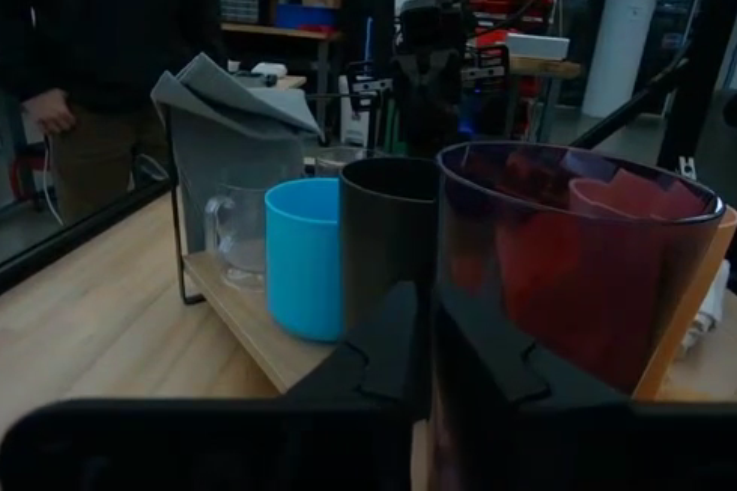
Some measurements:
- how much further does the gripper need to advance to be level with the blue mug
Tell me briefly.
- 17.4 centimetres more.
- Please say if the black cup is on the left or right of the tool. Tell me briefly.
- Confirmed: left.
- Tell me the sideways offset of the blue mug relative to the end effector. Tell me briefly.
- It comes to 6.2 centimetres to the left.
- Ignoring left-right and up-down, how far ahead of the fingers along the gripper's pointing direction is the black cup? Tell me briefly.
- 11.5 centimetres more.
